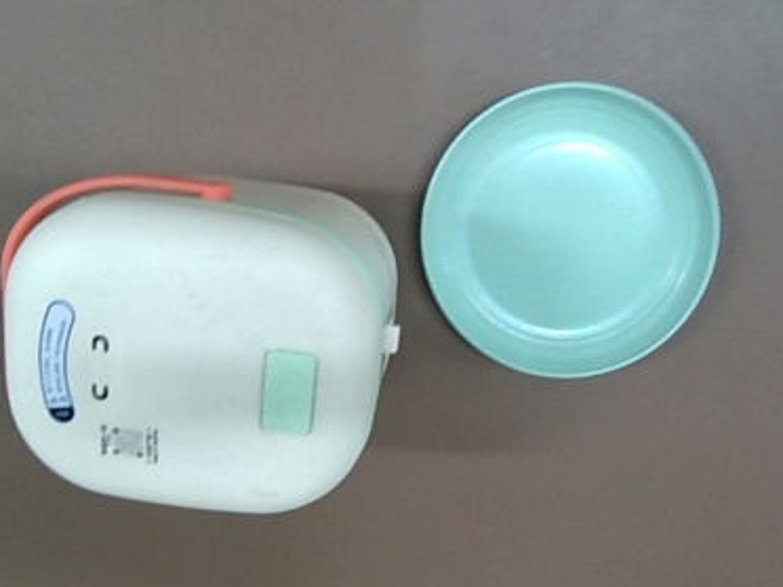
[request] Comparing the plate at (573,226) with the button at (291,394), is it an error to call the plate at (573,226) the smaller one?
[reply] yes
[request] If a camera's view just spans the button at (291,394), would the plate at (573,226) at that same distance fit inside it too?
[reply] no
